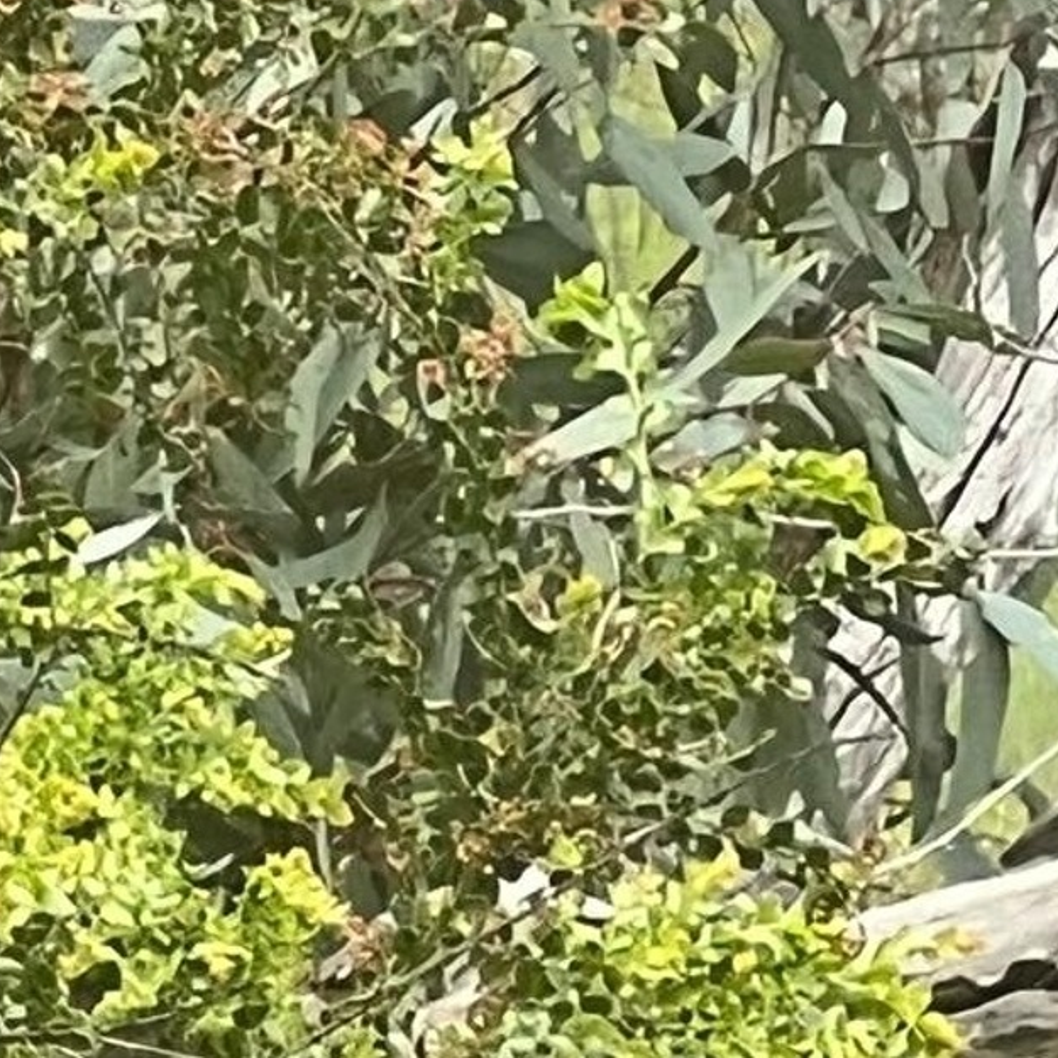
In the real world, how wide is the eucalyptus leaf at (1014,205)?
0.02 m
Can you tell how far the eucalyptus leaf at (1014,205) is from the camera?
2.50 m
